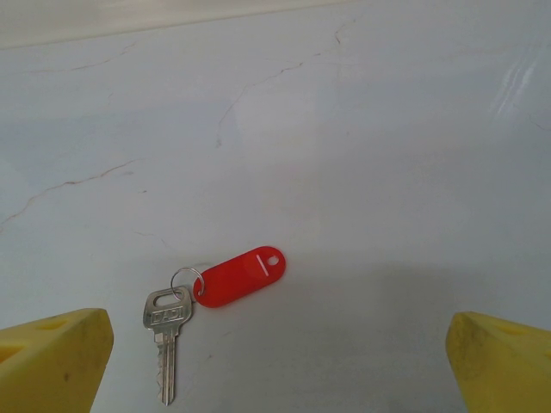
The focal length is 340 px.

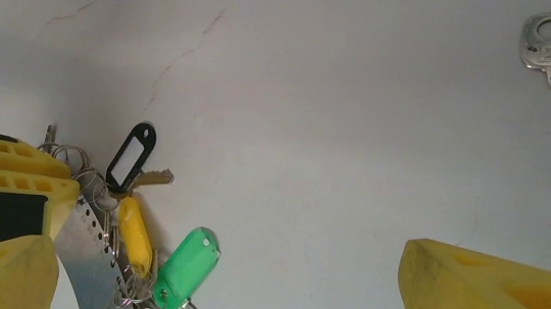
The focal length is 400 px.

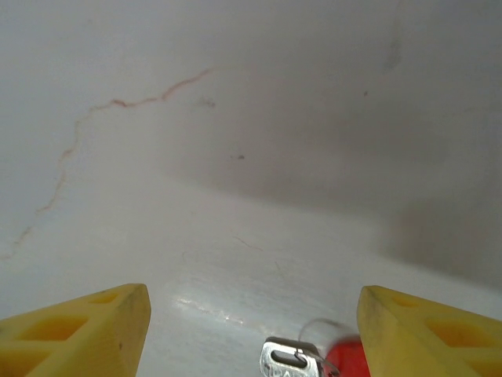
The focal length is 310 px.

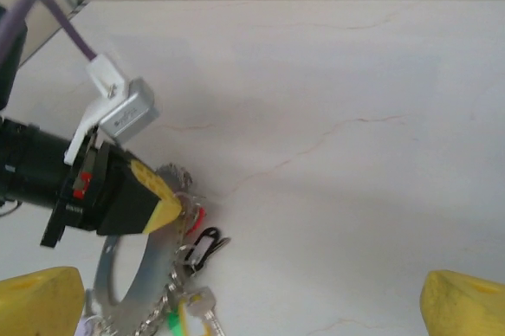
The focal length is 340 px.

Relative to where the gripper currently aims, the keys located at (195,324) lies 0.05 metres to the left and 0.18 metres down.
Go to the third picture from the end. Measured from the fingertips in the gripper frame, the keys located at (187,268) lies 0.02 metres to the left, 0.09 metres down and 0.08 metres forward.
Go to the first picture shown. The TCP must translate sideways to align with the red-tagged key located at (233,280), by 0.02 metres to the left.
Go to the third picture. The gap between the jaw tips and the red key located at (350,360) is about 0.05 metres.
